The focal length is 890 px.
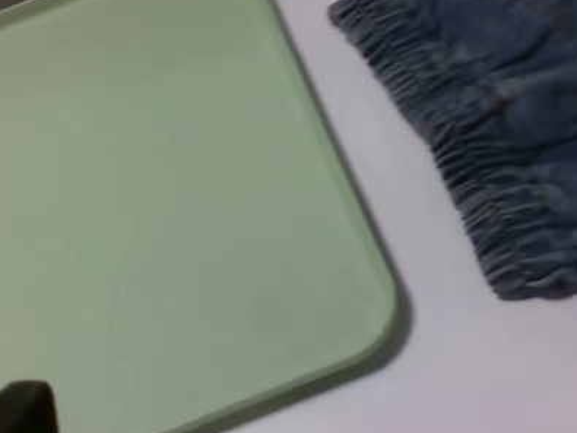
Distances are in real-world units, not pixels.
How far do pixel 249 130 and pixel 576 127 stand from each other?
0.180 meters

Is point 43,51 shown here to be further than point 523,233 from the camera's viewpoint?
Yes

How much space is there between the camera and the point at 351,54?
539 millimetres

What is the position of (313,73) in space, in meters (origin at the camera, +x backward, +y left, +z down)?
(-0.537, -0.015, -0.086)

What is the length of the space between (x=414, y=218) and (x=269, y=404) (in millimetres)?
121

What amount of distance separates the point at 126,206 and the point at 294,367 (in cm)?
14.8

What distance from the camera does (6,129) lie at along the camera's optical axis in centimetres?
56.6

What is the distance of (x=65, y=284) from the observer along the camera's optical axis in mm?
478

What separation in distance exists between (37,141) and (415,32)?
0.240 meters

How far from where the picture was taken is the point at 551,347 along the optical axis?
39.6 cm

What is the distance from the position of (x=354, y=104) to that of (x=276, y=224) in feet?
0.302

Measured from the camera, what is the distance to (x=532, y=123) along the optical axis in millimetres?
462

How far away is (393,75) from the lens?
0.513 m

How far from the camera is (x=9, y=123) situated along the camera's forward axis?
56.9 cm

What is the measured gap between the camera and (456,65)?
0.504 meters

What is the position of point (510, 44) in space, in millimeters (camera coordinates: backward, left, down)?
(-505, -126, -97)

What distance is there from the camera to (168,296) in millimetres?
457

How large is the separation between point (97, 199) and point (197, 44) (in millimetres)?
131

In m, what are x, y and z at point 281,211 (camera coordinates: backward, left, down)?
(-0.475, 0.004, -0.003)

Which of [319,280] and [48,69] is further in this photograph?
[48,69]

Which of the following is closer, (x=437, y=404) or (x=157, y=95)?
(x=437, y=404)
